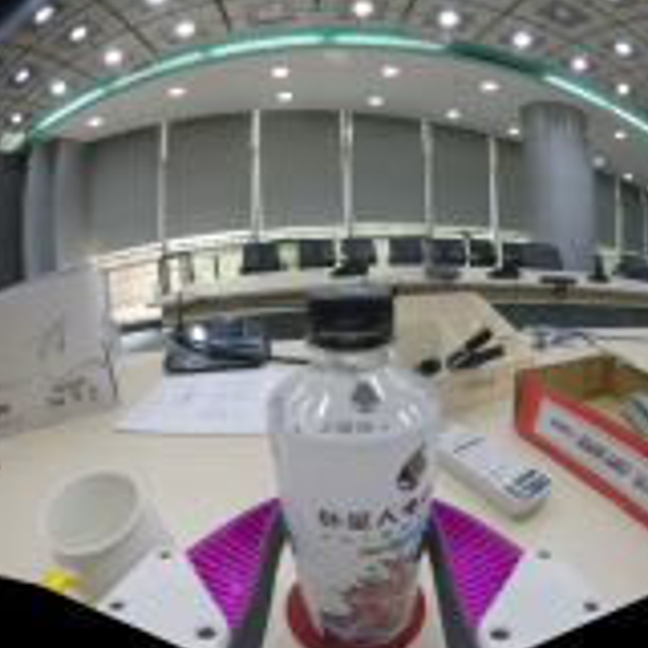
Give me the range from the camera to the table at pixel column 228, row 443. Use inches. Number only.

15.0

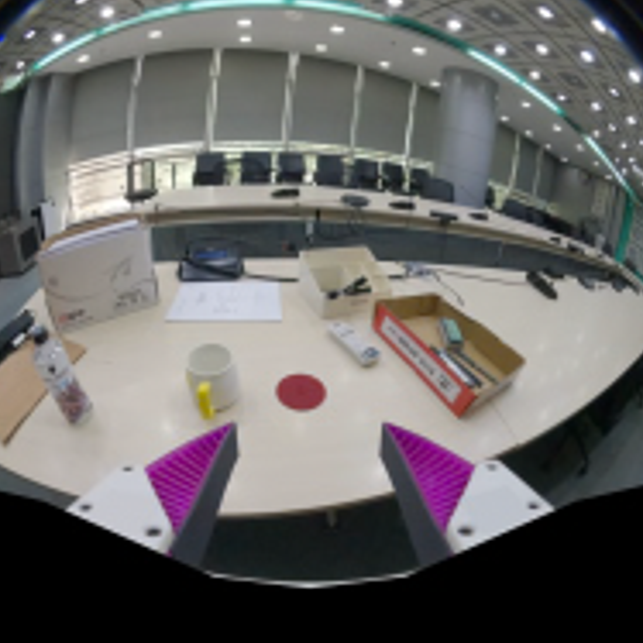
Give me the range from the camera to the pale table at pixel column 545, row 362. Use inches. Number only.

27.0

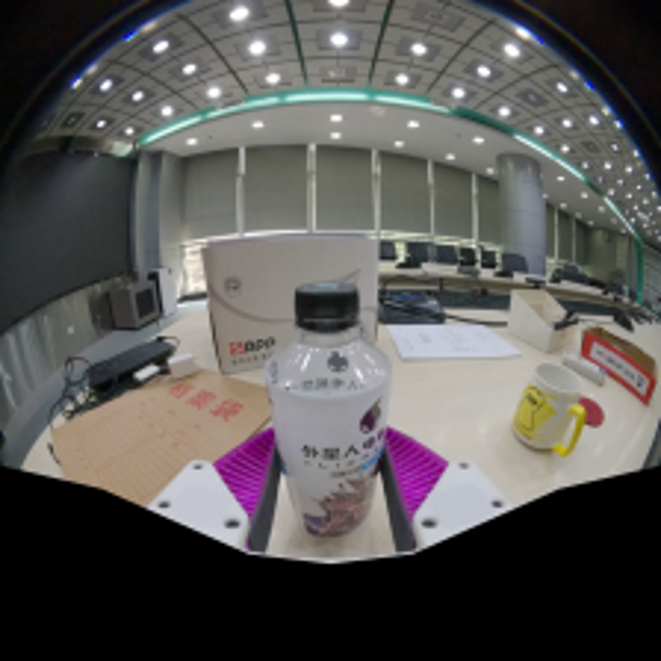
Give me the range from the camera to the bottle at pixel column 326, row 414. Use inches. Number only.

3.8

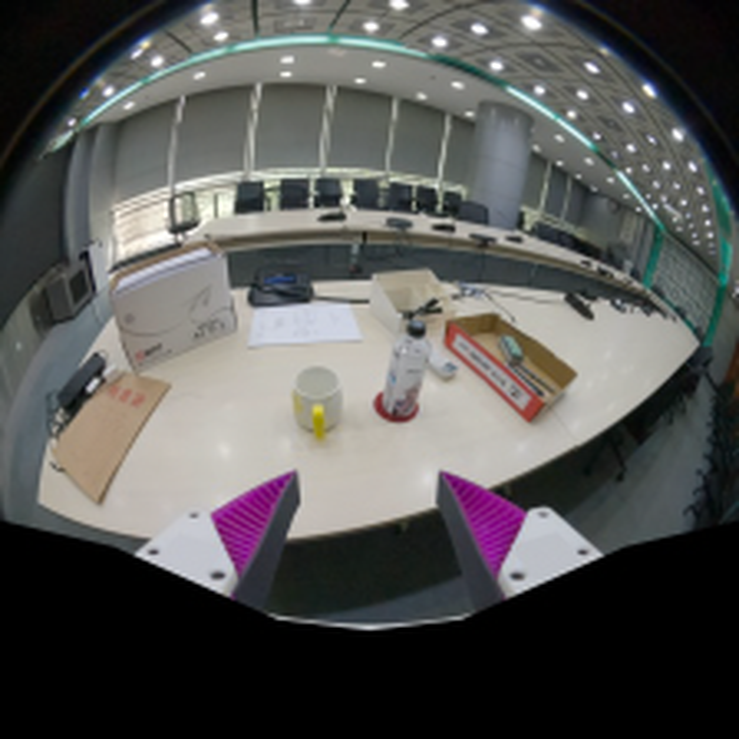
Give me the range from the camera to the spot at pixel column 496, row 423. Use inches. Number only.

22.2

